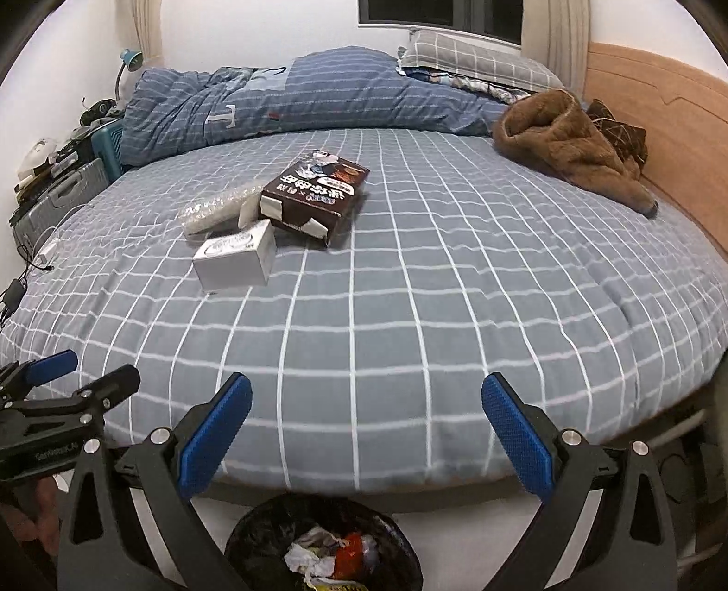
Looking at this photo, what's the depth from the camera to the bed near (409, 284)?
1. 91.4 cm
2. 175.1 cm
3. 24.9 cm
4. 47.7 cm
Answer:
3
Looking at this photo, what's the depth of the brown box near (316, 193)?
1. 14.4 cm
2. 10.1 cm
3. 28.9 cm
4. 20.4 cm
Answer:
3
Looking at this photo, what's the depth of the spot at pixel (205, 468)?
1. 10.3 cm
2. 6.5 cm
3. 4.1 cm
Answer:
2
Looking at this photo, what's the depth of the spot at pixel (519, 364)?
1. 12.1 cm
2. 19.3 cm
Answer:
2
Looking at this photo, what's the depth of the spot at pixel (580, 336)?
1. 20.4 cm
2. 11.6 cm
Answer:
1
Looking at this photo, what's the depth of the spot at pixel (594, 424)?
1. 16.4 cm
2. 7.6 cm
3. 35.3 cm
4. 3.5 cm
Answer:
1
